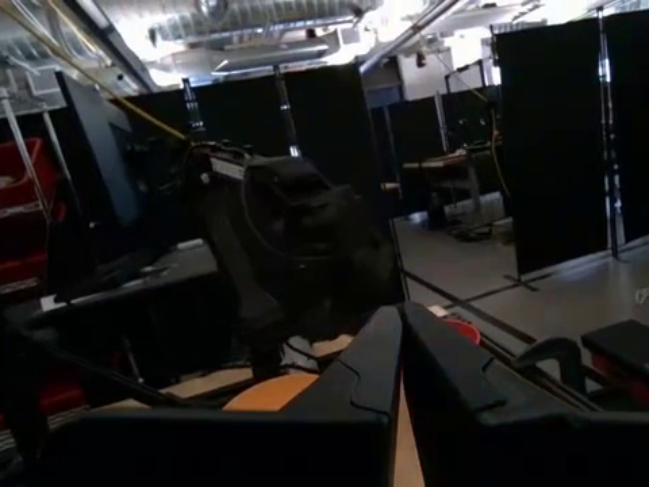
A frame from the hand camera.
1. Which is closer to where the photo was taken from, the spot at pixel (421,46) or the spot at pixel (350,119)? Tell me briefly.
That's the spot at pixel (350,119).
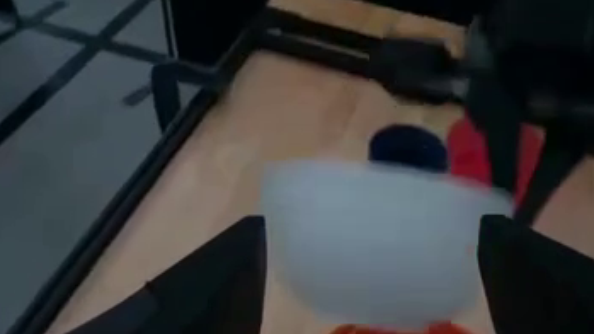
2. Which is closer to where the photo was taken from, the spot at pixel (148,266) or the spot at pixel (554,155)? Tell me briefly.
That's the spot at pixel (554,155).
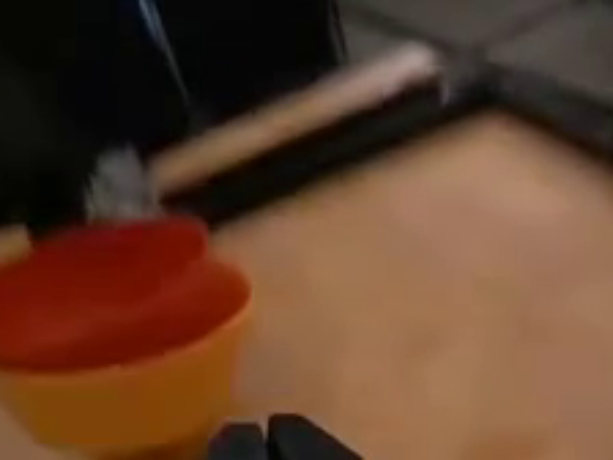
3. Which is closer to where the photo was taken from, the spot at pixel (217,209) or the spot at pixel (450,324)? Tell me briefly.
That's the spot at pixel (450,324).
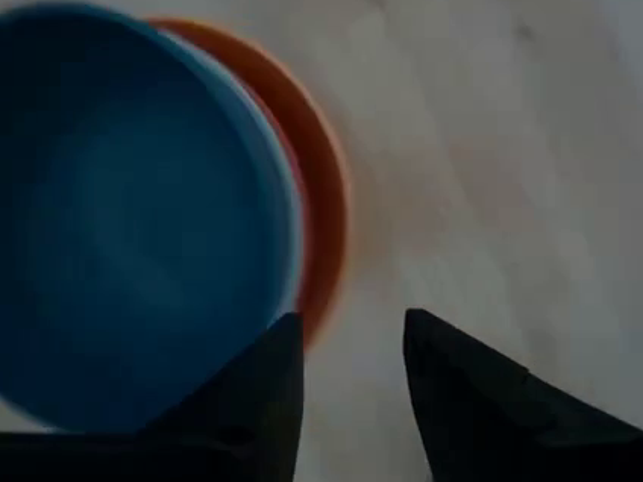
4. Which is closer to where the photo was taken from, the spot at pixel (501,363) or the spot at pixel (560,81)? Tell me briefly.
That's the spot at pixel (501,363).
